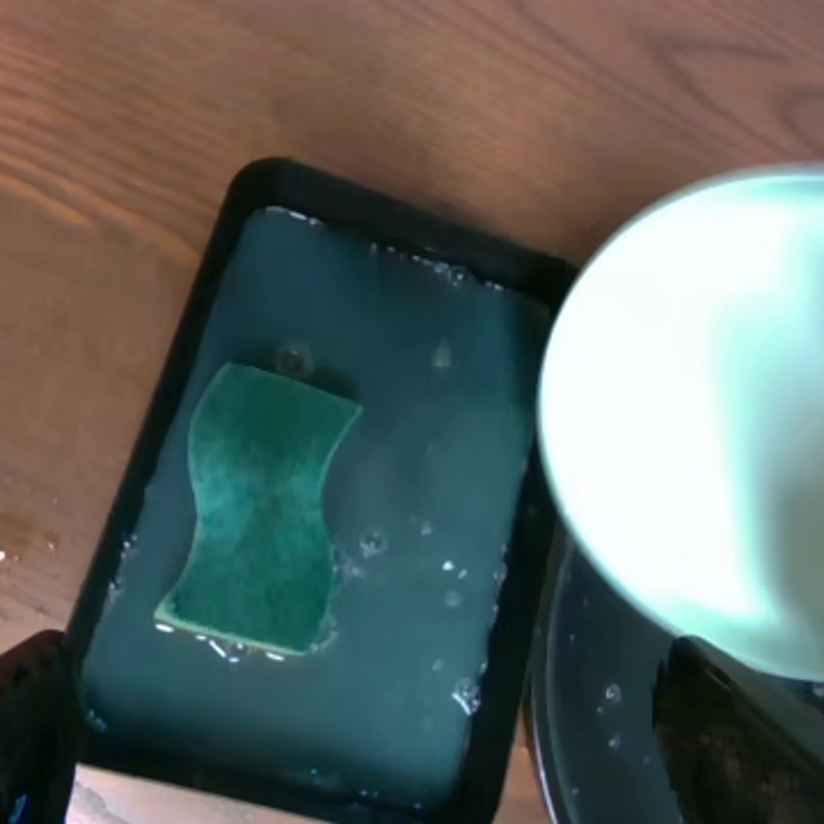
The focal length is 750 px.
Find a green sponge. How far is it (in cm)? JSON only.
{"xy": [262, 509], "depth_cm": 31.9}
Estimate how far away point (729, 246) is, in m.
0.252
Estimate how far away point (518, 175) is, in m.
0.418
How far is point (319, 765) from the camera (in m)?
0.324
